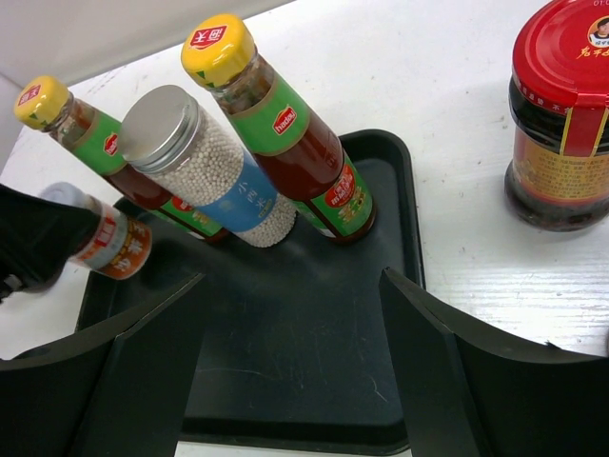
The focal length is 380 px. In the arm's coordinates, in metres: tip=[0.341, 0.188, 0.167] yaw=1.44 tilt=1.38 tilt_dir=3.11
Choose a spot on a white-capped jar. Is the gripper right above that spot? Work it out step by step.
White-capped jar: at (172, 142)
Where the gripper would land: (387, 344)
Gap right in the picture ≈ -0.077 m
Gap up in the picture ≈ 0.096 m
Picture right, in the arm's axes = (cos(yaw), sin(yaw)) = (cos(1.44), sin(1.44)) = (0.130, 0.991)
Picture up, in the arm's axes = (-sin(yaw), cos(yaw)) = (-0.991, 0.130)
Move = gap right × picture right + gap up × picture up = -0.077 × (0.130, 0.991) + 0.096 × (-0.991, 0.130) = (-0.105, -0.064) m
Target = tip + move = (0.341, 0.188) + (-0.105, -0.064) = (0.236, 0.124) m
Length of the move = √((-0.105)² + (-0.064)²) = 0.123 m
Lined up (within 0.02 m)? 0.123 ≥ 0.02, so no
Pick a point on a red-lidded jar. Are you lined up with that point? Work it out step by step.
Red-lidded jar: at (557, 176)
Where the gripper would land: (387, 344)
Gap right in the picture ≈ 0.115 m
Gap up in the picture ≈ 0.062 m
Picture right, in the arm's axes = (cos(yaw), sin(yaw)) = (cos(1.44), sin(1.44)) = (0.130, 0.991)
Picture up, in the arm's axes = (-sin(yaw), cos(yaw)) = (-0.991, 0.130)
Move = gap right × picture right + gap up × picture up = 0.115 × (0.130, 0.991) + 0.062 × (-0.991, 0.130) = (-0.046, 0.122) m
Target = tip + move = (0.341, 0.188) + (-0.046, 0.122) = (0.295, 0.310) m
Length of the move = √((-0.046)² + 0.122²) = 0.130 m
Lined up (within 0.02 m)? 0.130 ≥ 0.02, so no
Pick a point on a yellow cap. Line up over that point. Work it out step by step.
Yellow cap: at (219, 49)
Where the gripper would land: (387, 344)
Gap right in the picture ≈ -0.012 m
Gap up in the picture ≈ 0.088 m
Picture right, in the arm's axes = (cos(yaw), sin(yaw)) = (cos(1.44), sin(1.44)) = (0.130, 0.991)
Picture up, in the arm's axes = (-sin(yaw), cos(yaw)) = (-0.991, 0.130)
Move = gap right × picture right + gap up × picture up = -0.012 × (0.130, 0.991) + 0.088 × (-0.991, 0.130) = (-0.089, 0.000) m
Target = tip + move = (0.341, 0.188) + (-0.089, 0.000) = (0.252, 0.188) m
Length of the move = √((-0.089)² + 0.000²) = 0.089 m
Lined up already (within 0.02 m)? 0.089 ≥ 0.02, so no
